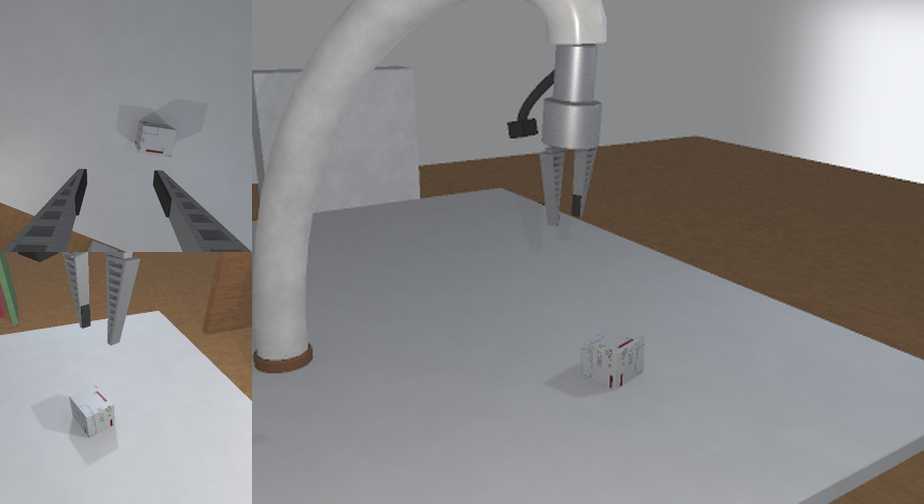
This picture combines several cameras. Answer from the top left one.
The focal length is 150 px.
[request] how far away is the box at pixel (155, 139) from pixel (82, 48)
Roughly is fine.
[reply] 28cm
[request] Check if the box at pixel (155, 139) is closer to camera than pixel (116, 185).
[reply] yep
[request] Range to pixel (91, 193)? Roughly is fine.
[reply] 43cm
[request] Pixel (22, 226): how much farther than pixel (82, 48)? Roughly is fine.
[reply] 80cm
